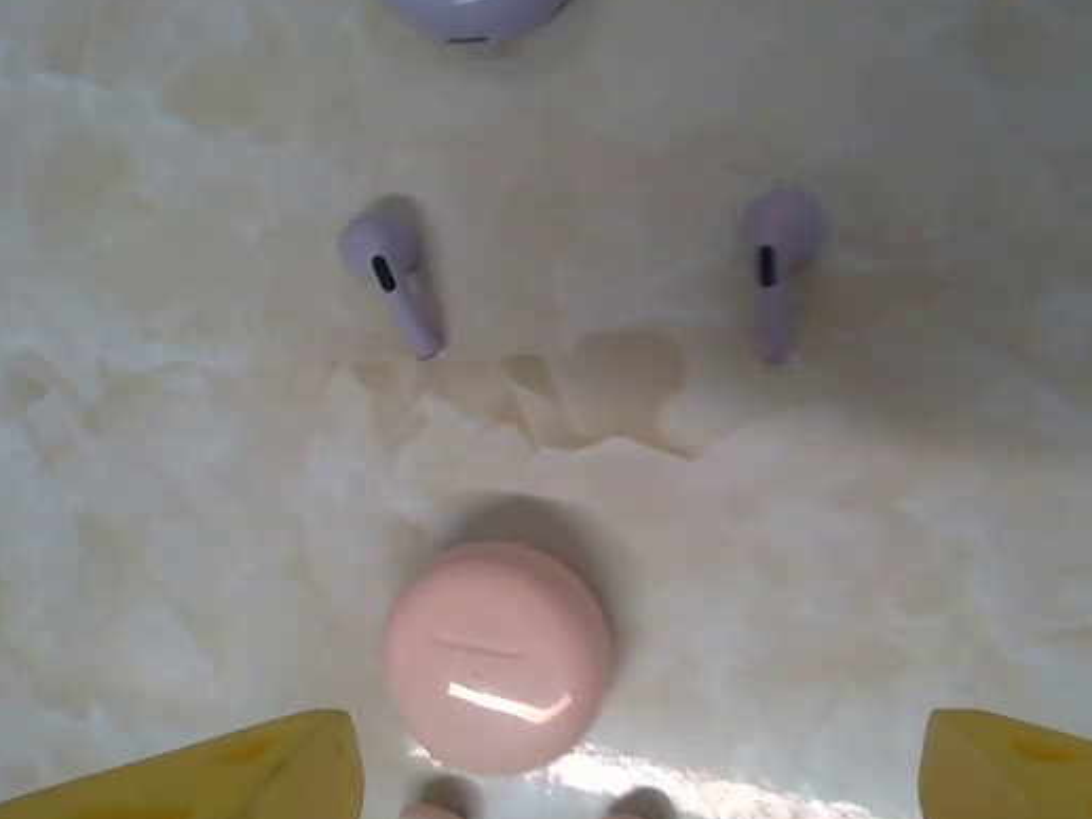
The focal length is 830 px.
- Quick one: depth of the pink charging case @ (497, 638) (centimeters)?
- Approx. 16.8 cm
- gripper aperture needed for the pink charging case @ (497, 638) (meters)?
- Approx. 0.049 m
